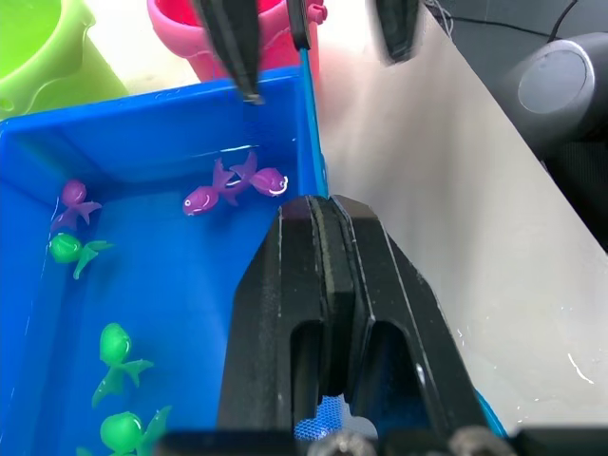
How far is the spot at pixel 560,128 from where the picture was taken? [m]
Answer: 0.344
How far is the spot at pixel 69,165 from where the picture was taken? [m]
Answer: 0.242
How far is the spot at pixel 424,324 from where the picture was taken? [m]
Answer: 0.057
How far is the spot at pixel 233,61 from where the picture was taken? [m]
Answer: 0.110
